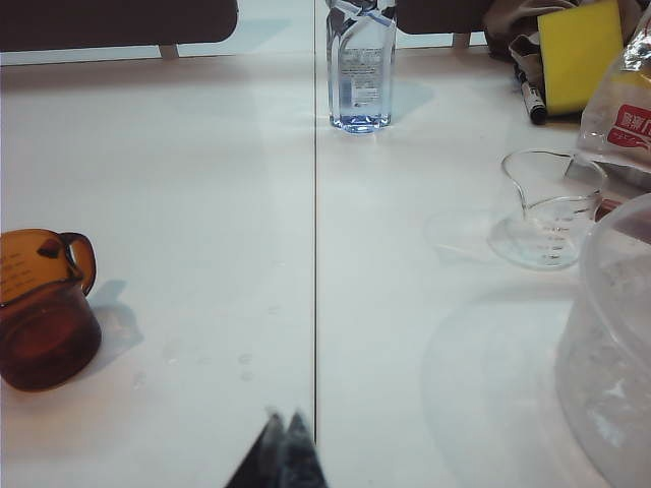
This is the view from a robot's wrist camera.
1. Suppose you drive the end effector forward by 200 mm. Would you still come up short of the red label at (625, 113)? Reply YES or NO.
YES
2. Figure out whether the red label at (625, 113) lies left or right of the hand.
right
